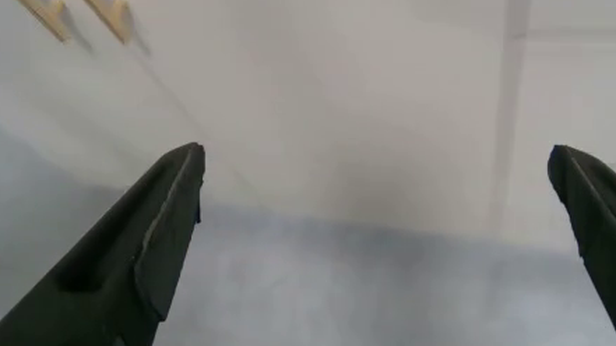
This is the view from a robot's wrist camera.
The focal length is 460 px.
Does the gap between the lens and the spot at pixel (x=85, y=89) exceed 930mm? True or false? False.
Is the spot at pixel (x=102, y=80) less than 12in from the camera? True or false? False.
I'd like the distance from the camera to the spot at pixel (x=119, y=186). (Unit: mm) 966mm from the camera.
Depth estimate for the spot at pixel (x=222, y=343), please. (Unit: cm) Roughly 91.1cm.
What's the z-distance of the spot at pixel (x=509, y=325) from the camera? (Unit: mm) Maybe 762mm.
